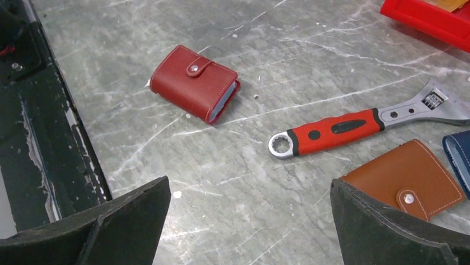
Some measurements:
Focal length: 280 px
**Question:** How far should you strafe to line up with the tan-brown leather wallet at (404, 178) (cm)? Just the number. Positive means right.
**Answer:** 15.6

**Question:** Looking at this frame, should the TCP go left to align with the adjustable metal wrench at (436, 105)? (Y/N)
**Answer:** N

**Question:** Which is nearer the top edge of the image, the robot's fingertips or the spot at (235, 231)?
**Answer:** the robot's fingertips

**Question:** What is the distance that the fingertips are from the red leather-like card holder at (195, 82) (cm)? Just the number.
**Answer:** 23.9

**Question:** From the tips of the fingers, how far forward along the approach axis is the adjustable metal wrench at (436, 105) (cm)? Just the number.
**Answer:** 16.3

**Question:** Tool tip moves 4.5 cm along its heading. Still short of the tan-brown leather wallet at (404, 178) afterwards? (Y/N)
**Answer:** Y

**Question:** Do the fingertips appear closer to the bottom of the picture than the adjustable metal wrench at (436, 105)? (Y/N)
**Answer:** Y

